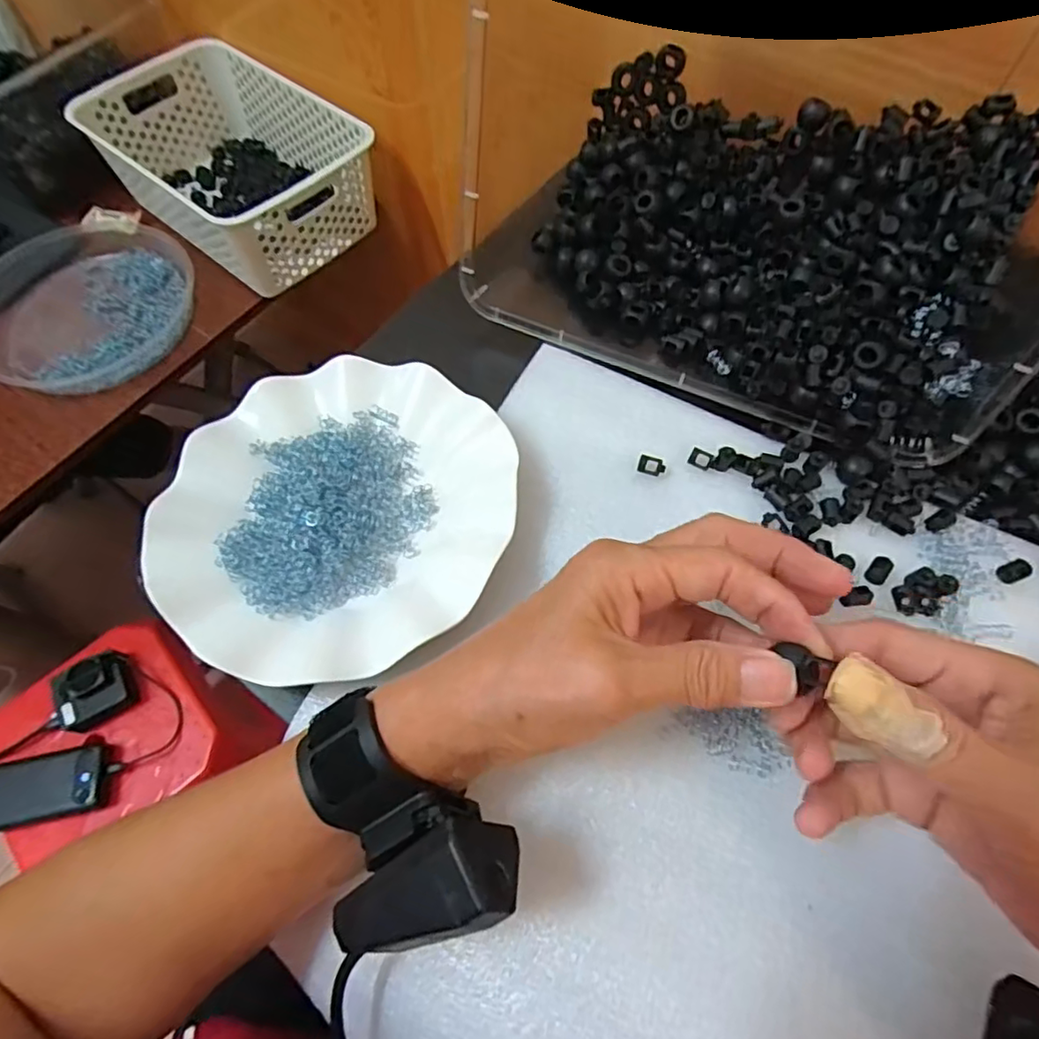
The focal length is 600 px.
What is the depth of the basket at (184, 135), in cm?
69.0
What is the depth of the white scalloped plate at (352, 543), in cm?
31.6
